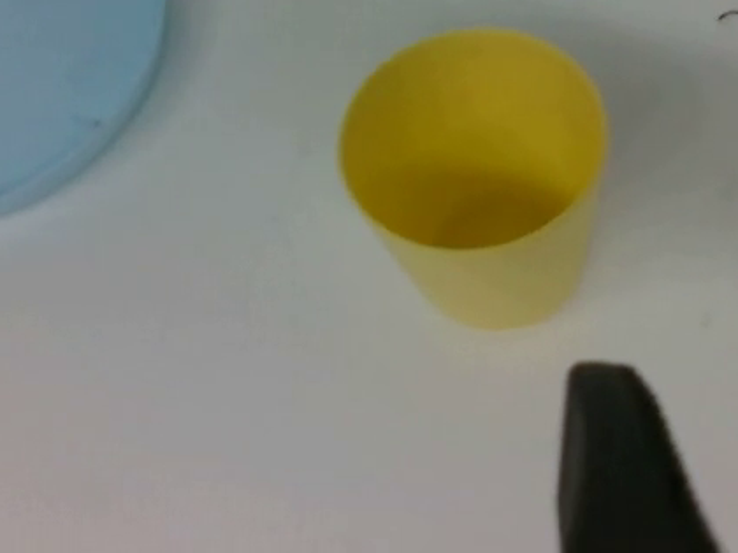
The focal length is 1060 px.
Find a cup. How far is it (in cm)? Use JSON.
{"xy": [473, 141], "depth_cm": 36.7}
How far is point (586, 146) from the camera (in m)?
0.33
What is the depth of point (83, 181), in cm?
43.3
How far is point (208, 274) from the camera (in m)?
0.40
